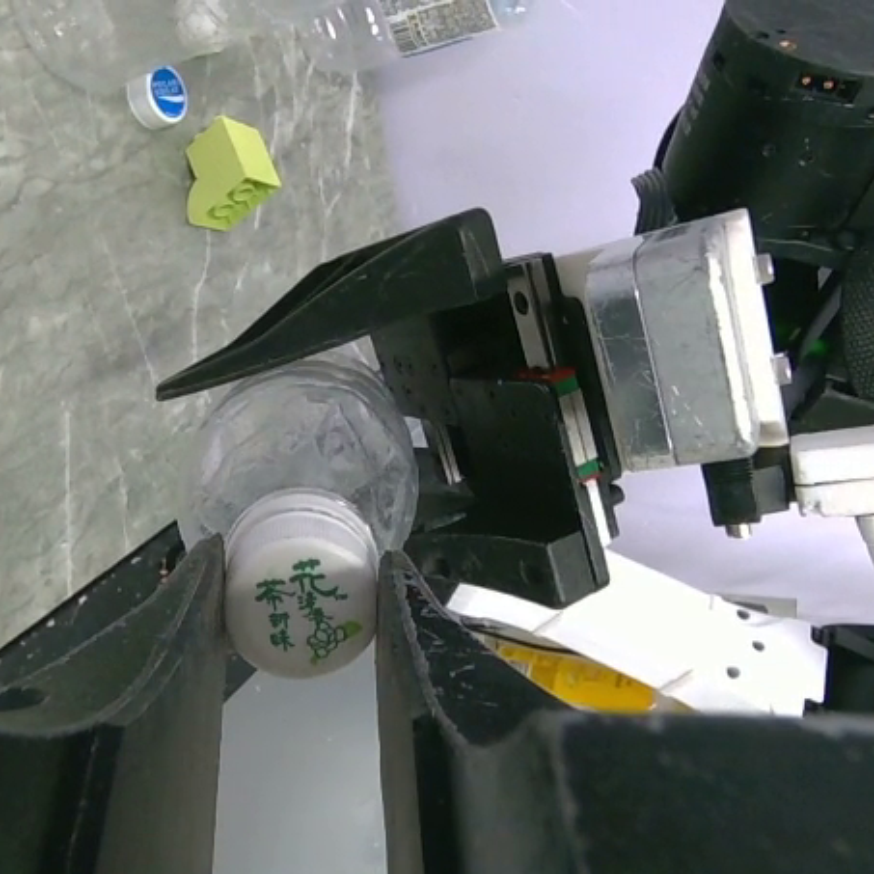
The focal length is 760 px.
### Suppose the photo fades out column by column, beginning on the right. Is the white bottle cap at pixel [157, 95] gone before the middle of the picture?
no

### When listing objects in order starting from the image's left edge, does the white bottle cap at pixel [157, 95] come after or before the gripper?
before

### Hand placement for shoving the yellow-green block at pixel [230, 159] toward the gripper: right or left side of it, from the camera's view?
left

